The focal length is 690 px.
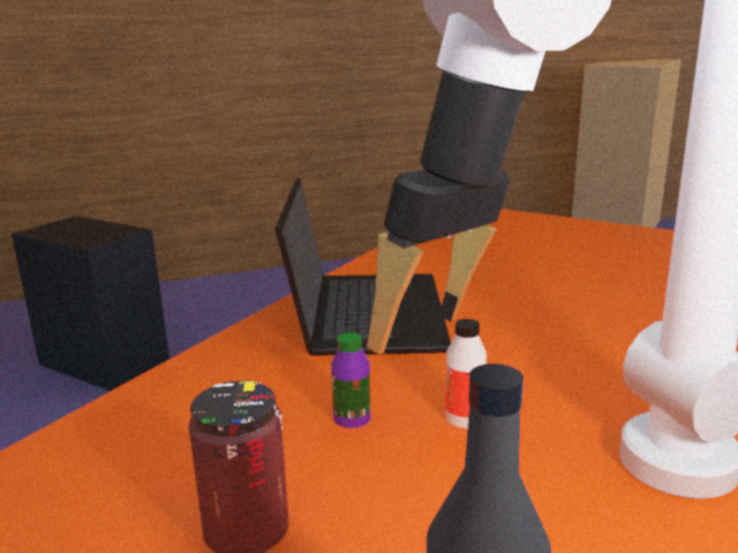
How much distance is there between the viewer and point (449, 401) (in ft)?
2.871

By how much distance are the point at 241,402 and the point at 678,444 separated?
0.470 meters

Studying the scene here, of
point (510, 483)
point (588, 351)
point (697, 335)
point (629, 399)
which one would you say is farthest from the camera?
point (588, 351)

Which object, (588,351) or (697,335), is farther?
(588,351)

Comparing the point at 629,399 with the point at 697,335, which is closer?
the point at 697,335

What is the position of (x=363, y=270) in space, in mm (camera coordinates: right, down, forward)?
(-11, -13, 1431)

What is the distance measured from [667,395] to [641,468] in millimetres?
93

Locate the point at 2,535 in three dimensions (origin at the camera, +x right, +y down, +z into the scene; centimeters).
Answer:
(-37.5, 26.5, 70.7)

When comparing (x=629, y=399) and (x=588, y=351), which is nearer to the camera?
(x=629, y=399)

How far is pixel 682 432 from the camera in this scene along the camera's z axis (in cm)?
73.9

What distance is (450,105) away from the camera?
0.502m

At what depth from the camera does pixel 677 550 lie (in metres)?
0.667

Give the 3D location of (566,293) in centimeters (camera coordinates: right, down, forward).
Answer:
(37.1, 3.1, 128.9)

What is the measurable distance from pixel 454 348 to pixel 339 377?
14.7 centimetres

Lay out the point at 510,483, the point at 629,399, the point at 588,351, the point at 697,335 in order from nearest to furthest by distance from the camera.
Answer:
the point at 510,483 < the point at 697,335 < the point at 629,399 < the point at 588,351

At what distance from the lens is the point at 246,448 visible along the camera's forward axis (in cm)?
62.3

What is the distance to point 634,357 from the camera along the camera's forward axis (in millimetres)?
767

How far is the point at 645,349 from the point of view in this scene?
75.9 cm

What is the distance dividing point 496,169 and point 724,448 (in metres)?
0.468

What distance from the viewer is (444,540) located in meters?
0.405

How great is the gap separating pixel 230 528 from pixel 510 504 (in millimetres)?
352

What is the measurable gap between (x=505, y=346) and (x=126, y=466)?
1.914 feet

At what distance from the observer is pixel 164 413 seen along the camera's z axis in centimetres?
92.2
